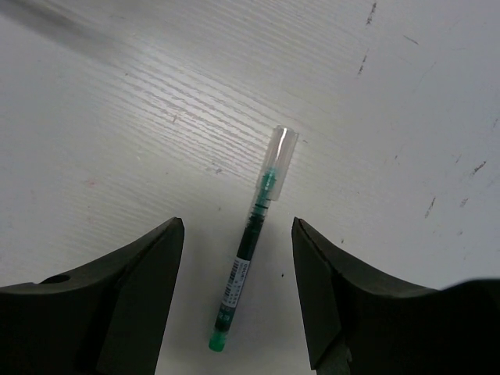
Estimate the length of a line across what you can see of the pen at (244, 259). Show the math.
True size ≈ 14.4 cm
Edges: (215, 351), (287, 128)
Apparent size = √((287 - 215)² + (351 - 128)²) = 234 px
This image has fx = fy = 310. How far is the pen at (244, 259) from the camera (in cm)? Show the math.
Depth = focal length × true size / apparent size = 310 × 14.4 / 234 = 19.1 cm
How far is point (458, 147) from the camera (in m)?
0.203
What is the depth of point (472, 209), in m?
0.206
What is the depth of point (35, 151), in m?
0.175
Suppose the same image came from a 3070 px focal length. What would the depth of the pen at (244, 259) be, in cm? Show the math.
Depth = focal length × true size / apparent size = 3070 × 14.4 / 234 = 188.9 cm
